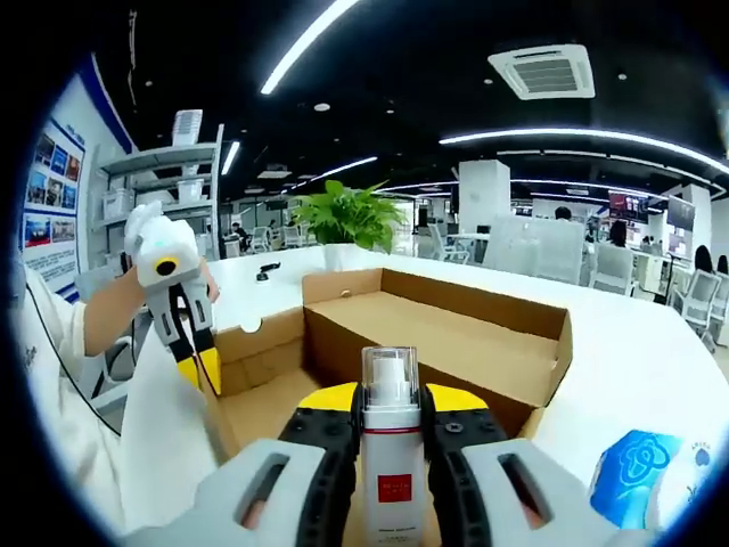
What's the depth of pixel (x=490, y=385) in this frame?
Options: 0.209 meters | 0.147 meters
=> 0.147 meters
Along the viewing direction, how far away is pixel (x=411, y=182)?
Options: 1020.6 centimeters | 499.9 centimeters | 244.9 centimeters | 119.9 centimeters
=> 499.9 centimeters
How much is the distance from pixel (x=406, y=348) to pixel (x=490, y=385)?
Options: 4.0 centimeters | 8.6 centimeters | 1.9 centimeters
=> 8.6 centimeters
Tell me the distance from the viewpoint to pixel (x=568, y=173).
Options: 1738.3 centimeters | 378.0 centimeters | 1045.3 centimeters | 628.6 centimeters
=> 378.0 centimeters
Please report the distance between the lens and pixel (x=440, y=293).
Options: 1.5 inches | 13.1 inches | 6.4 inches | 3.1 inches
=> 13.1 inches
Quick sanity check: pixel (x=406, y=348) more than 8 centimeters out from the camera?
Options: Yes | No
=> Yes
